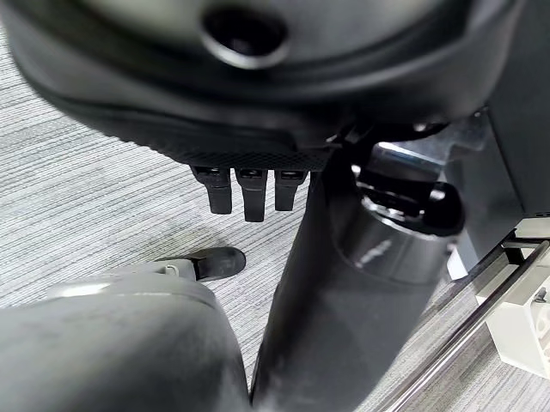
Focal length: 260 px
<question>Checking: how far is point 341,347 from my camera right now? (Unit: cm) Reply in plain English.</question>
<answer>The camera is 7.5 cm from point 341,347.</answer>
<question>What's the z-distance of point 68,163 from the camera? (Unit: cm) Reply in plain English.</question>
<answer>It's about 49.0 cm away.</answer>
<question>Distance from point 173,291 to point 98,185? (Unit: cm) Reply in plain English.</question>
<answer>About 49.6 cm apart.</answer>
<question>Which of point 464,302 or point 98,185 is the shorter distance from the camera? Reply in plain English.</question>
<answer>That's point 98,185.</answer>
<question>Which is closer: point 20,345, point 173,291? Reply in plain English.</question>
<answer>Going with point 20,345.</answer>
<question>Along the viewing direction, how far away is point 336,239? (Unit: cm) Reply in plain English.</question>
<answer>Maybe 6.5 cm.</answer>
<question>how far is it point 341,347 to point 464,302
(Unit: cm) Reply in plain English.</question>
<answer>The distance is about 100.6 cm.</answer>
